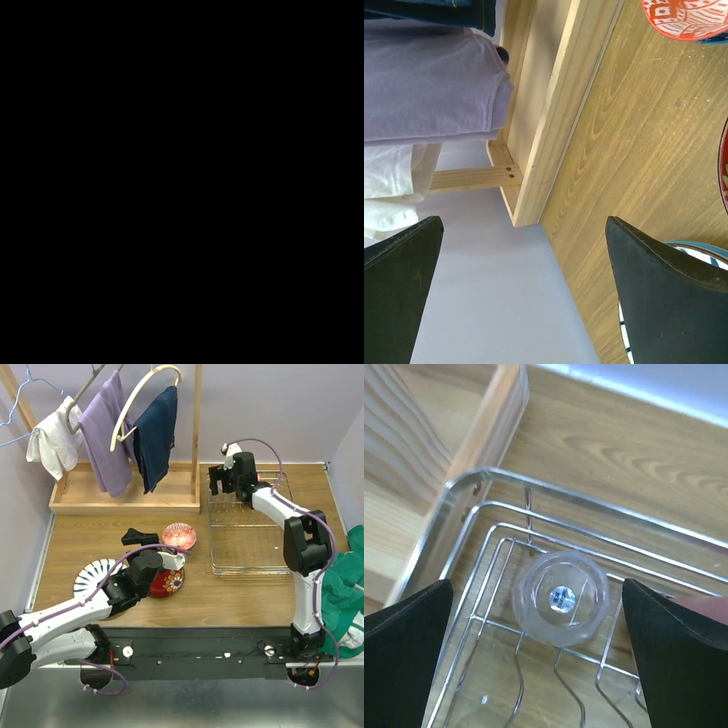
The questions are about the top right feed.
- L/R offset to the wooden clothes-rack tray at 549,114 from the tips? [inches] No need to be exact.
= right by 1
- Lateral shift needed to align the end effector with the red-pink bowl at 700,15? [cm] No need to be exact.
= right by 11
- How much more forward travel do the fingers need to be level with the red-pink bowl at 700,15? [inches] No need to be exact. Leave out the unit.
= 4
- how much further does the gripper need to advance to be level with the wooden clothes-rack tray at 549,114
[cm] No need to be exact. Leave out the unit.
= 24
